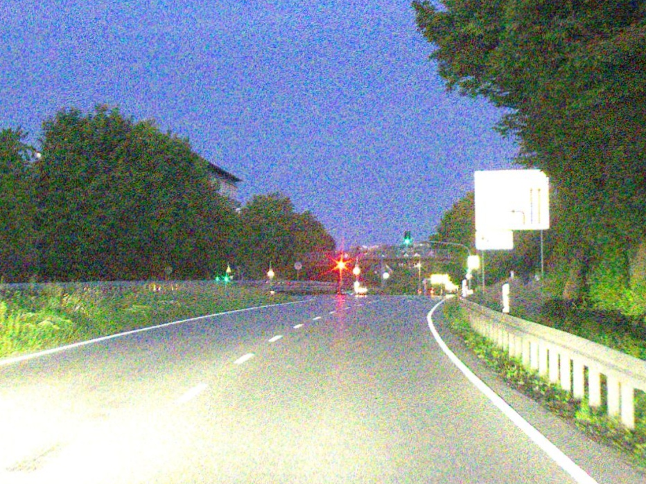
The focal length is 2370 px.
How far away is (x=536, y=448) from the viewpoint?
19547 mm

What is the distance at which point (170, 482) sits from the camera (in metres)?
16.5

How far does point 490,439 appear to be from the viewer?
67.8 ft

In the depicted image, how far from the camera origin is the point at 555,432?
21509 mm

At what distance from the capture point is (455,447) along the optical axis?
64.1 ft

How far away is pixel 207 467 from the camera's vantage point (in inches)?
694

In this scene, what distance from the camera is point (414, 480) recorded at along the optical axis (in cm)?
1663

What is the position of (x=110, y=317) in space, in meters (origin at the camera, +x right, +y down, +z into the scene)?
(-4.76, 1.68, 53.15)

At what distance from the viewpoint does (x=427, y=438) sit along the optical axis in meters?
20.8

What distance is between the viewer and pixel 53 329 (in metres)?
43.9

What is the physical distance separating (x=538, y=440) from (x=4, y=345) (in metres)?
19.1

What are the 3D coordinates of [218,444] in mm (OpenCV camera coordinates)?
(-877, 1692, 19971)

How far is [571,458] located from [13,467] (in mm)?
4391

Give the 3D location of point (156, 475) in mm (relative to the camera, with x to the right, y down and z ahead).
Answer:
(-1186, 1662, 16980)

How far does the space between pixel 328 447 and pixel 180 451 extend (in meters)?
1.23
